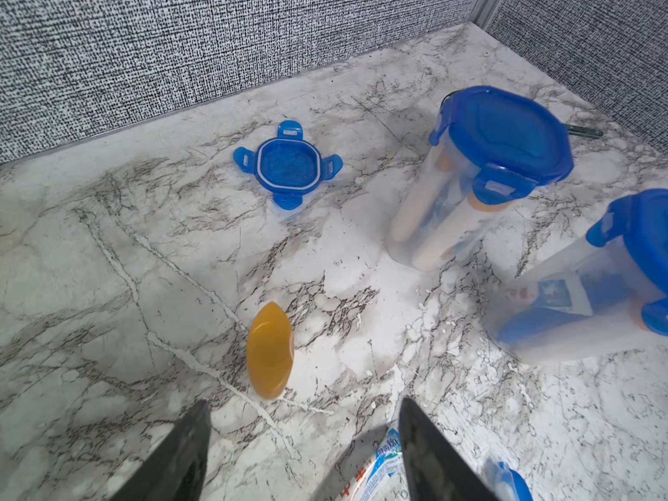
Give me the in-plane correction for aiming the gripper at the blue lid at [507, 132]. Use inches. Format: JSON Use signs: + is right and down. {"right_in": 5.4, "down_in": -2.7}
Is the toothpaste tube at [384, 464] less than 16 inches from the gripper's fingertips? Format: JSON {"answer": true}
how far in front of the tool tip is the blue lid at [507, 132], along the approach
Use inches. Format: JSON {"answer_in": 5.5}
